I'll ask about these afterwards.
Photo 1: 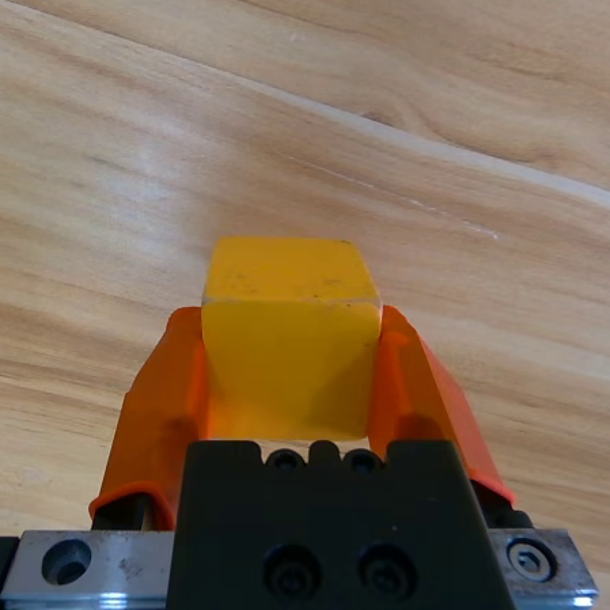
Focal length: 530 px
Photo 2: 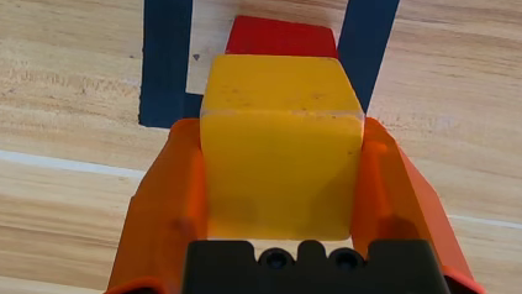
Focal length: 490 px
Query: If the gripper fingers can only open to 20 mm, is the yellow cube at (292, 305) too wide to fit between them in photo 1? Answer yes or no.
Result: yes
